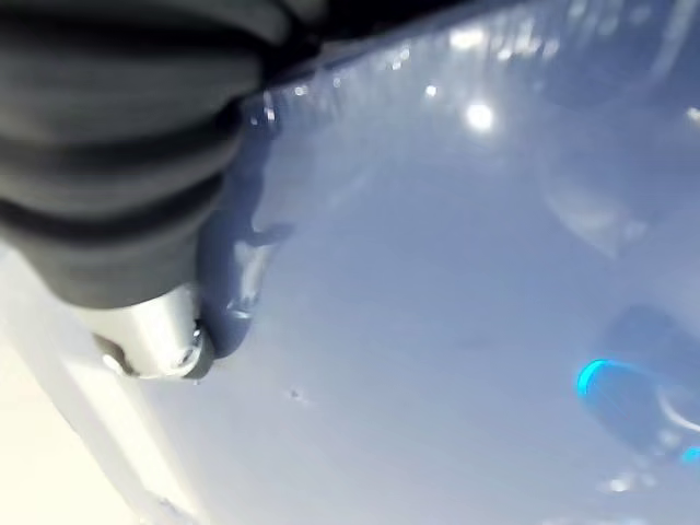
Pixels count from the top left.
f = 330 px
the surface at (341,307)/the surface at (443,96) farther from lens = surface at (341,307)
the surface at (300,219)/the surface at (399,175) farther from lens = surface at (300,219)
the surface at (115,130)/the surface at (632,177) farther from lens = surface at (632,177)
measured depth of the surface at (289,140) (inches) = 4
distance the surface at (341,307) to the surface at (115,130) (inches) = 5
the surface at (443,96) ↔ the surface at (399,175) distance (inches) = 1
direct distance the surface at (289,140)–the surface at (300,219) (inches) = 2
